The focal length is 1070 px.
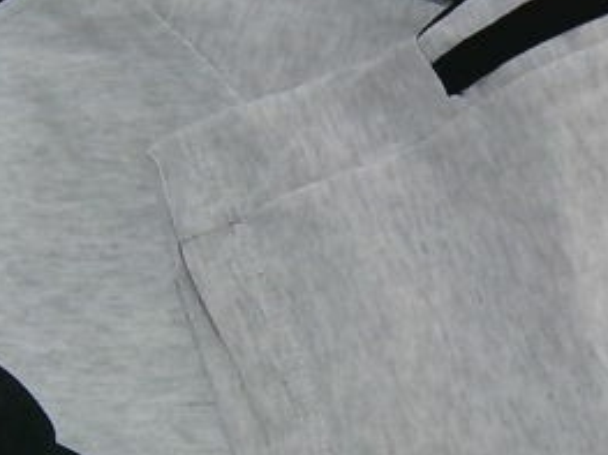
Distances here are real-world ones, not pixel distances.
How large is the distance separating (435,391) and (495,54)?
0.317 ft

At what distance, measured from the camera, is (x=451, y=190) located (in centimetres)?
31.0

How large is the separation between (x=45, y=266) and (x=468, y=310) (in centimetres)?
13.5

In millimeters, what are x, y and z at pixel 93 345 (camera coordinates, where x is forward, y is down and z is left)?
(338, 37, 64)

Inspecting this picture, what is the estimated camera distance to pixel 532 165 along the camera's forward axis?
11.66 inches

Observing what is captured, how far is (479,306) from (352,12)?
99 mm

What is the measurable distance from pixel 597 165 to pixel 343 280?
81 millimetres

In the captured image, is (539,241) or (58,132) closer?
(539,241)

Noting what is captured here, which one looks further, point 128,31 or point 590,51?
point 128,31

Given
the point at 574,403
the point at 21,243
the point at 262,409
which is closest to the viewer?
the point at 574,403

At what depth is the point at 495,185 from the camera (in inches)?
11.89

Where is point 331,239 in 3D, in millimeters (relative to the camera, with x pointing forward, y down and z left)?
(321, 3, -8)

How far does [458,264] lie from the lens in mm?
308

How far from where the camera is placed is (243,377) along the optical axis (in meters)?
0.321

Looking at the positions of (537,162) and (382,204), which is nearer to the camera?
(537,162)

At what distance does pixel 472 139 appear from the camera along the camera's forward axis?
1.005 ft

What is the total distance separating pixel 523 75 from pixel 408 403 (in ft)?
0.322

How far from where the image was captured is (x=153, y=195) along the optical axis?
343 millimetres

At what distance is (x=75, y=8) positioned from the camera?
1.185 ft

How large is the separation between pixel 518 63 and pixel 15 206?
16.5cm

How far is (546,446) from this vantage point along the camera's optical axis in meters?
0.288

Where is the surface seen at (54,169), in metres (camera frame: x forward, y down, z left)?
(0.353, -0.017, 0.078)

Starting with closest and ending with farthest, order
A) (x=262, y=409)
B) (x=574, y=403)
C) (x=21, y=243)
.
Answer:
(x=574, y=403), (x=262, y=409), (x=21, y=243)
